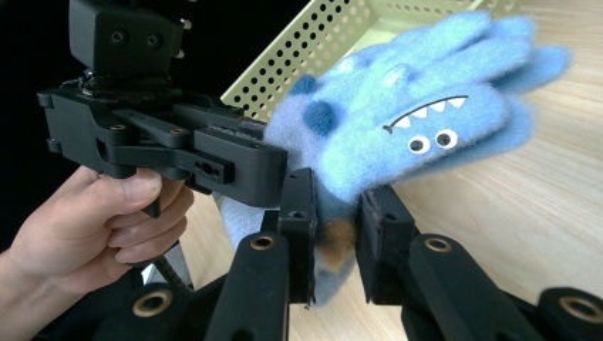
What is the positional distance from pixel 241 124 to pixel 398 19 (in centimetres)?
31.4

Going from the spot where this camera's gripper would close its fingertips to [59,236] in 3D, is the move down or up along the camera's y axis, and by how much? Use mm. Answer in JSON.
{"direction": "down", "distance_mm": 27}

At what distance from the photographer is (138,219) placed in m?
0.17

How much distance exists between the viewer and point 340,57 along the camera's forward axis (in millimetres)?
411

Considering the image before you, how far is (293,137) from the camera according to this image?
106 millimetres

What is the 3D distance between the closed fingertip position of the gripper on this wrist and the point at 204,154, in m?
0.05

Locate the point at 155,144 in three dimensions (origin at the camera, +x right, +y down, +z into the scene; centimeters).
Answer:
(-6.0, -1.1, 12.7)

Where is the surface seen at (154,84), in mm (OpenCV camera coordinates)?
(-85, -50, 178)

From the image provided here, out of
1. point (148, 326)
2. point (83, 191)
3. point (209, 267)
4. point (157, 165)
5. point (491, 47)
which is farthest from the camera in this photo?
point (209, 267)

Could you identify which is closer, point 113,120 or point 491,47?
point 491,47

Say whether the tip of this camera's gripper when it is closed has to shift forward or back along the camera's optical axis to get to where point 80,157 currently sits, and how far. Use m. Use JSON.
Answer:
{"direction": "forward", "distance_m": 0.031}

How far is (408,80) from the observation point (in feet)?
0.30

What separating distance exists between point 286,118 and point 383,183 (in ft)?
0.13

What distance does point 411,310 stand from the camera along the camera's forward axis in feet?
0.22

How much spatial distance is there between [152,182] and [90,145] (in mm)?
31

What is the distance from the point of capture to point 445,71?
0.09 m

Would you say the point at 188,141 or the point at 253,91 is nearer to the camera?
the point at 188,141

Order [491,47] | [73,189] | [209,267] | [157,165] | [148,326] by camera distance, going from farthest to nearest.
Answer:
[209,267]
[73,189]
[157,165]
[491,47]
[148,326]

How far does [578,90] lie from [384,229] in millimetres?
249

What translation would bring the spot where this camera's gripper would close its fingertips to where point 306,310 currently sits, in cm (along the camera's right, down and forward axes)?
(-0.4, 11.1, 14.7)

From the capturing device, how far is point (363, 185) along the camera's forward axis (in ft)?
0.29

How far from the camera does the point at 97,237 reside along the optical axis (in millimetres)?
163

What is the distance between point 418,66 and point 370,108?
0.02 m

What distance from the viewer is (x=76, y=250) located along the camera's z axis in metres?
0.16

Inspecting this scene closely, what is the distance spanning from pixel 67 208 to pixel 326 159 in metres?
0.14

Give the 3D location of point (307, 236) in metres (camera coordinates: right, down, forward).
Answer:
(0.002, 0.015, 0.070)

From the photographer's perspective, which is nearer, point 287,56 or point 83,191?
point 83,191
